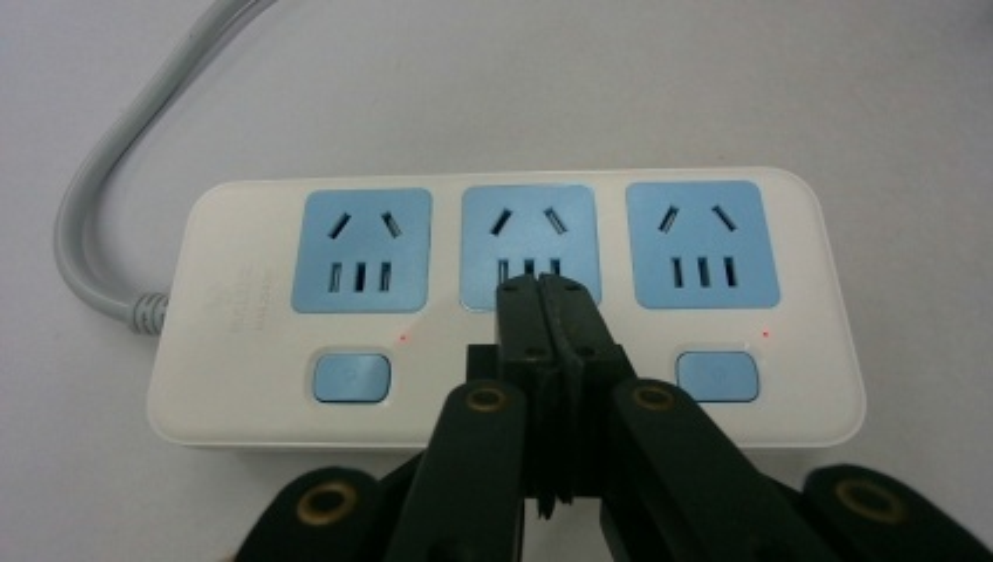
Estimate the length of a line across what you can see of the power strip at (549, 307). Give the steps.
Actual span ≈ 16.5 cm
Opposite edges: (167, 307), (844, 307)
Span in the image = 844 − 167 = 677 px
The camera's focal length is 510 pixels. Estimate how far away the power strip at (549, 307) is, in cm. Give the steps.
Distance = focal length × actual span ÷ span in the image = 510 × 16.5 ÷ 677 = 12.4 cm
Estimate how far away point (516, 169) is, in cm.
16.8
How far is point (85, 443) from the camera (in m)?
0.146
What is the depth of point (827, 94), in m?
0.171
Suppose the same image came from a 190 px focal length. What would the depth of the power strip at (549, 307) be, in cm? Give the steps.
Distance = focal length × actual span ÷ span in the image = 190 × 16.5 ÷ 677 = 4.6 cm
